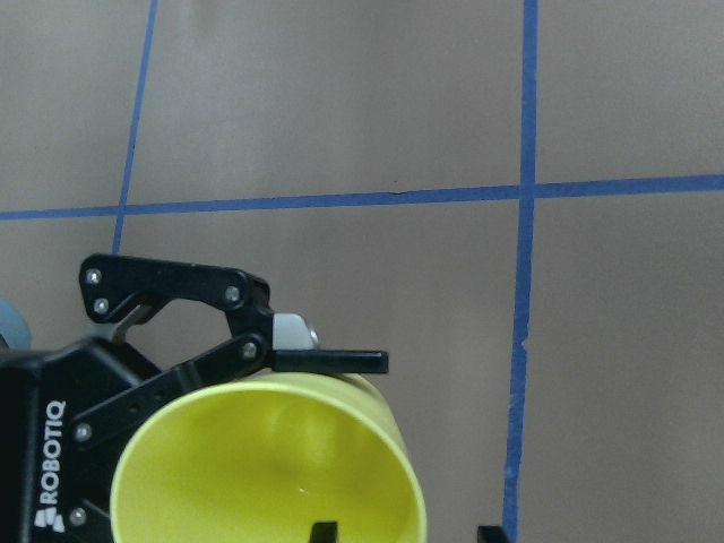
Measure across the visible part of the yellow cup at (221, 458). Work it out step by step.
Physical span ~ 7.9 cm
Edge pixels: (121, 458), (407, 458)
Apparent span = 407 - 121 = 286 px
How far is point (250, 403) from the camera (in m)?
0.18
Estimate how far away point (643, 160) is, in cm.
33.2
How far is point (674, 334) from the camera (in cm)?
30.9
